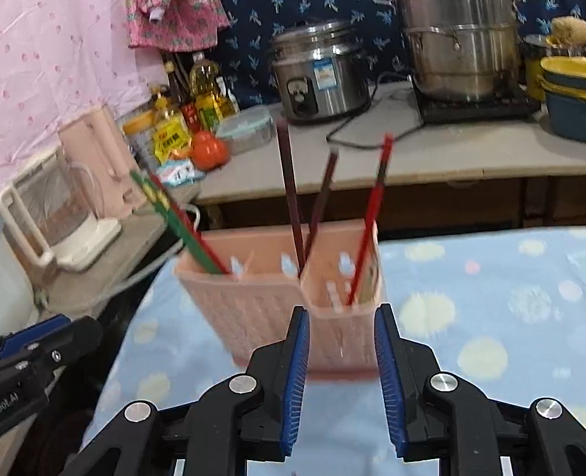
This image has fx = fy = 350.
So how far away from us is point (314,37) in this picture in centimeters?

That's 75.3 cm.

So how far away from us is point (445,34) in this picture in centimeters?

That's 56.0 cm.

So how far away from us is point (108,152) in this picture in centimeters?

That's 60.4 cm.

So how far away from us is point (483,130) in this picture in centimeters?

That's 62.8 cm.

So how far away from us is point (220,7) in this picture in centimeters?

That's 96.4 cm.

So how far away from us is point (225,154) in this picture in centimeters?

That's 82.9 cm.

camera to point (348,421) distance pls
In centimeters, please.

Close to 29.1 cm.

